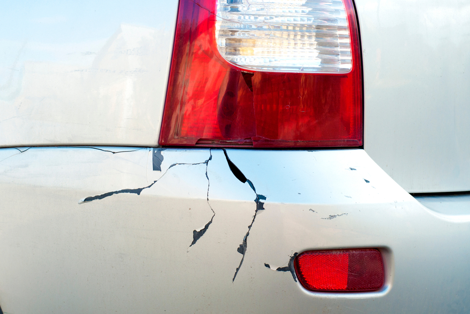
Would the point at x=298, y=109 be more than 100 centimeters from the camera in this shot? no
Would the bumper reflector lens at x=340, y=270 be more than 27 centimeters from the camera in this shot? yes
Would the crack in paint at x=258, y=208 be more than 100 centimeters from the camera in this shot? no
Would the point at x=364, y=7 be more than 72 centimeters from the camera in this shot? no
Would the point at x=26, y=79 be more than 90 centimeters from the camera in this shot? no
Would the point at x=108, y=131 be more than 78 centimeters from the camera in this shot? no
